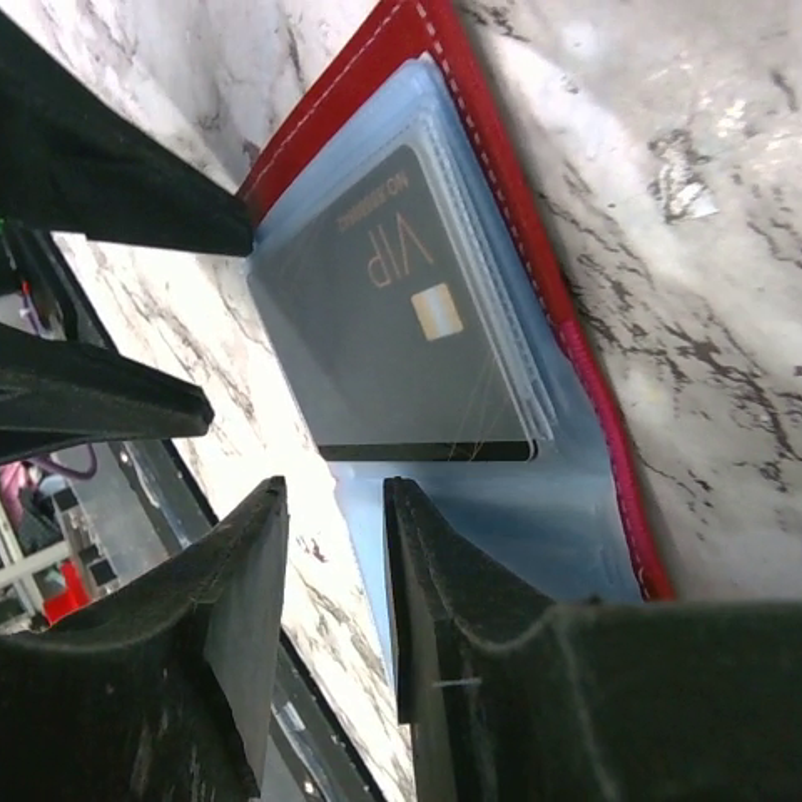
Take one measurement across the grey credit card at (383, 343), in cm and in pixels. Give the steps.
Real span ≈ 5.8 cm
Edge pixels: (329, 207), (430, 460)
Span in pixels = √((430 - 329)² + (460 - 207)²) = 272 px
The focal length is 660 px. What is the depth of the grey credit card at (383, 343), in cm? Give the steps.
Depth = focal length · real span / span in pixels = 660 · 5.8 / 272 = 14.1 cm
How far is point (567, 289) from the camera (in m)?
0.10
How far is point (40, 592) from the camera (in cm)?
215.8
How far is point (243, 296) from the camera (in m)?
0.21
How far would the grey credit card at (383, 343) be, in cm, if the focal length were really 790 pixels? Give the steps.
Depth = focal length · real span / span in pixels = 790 · 5.8 / 272 = 16.8 cm
